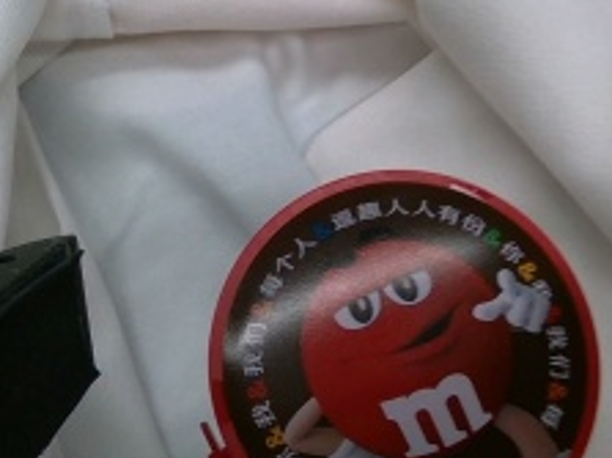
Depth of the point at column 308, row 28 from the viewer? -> That's 190 mm.
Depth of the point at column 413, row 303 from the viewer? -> That's 95 mm.
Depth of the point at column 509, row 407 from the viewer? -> That's 90 mm.
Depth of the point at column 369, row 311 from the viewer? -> That's 94 mm.
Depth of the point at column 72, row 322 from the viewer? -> That's 89 mm.
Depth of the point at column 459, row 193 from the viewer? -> That's 101 mm.
